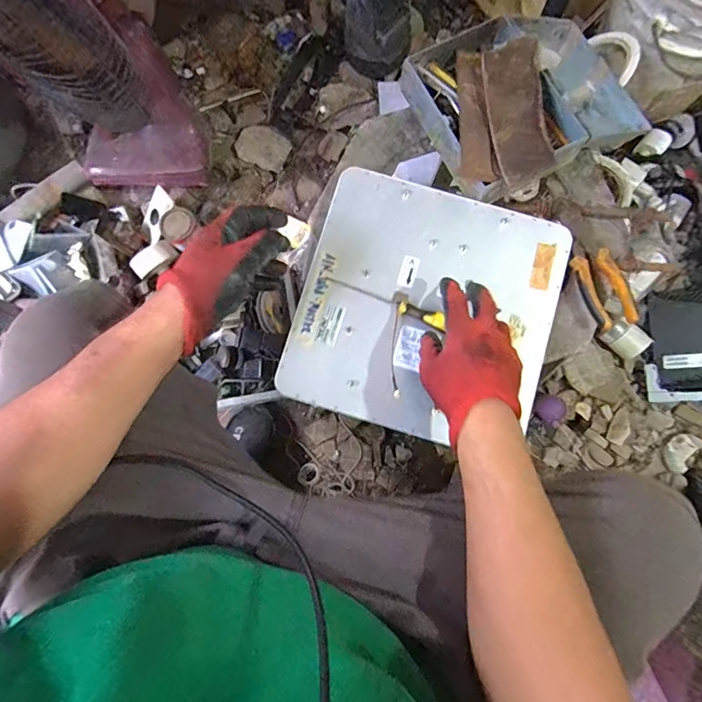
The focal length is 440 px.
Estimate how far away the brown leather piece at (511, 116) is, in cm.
55.1
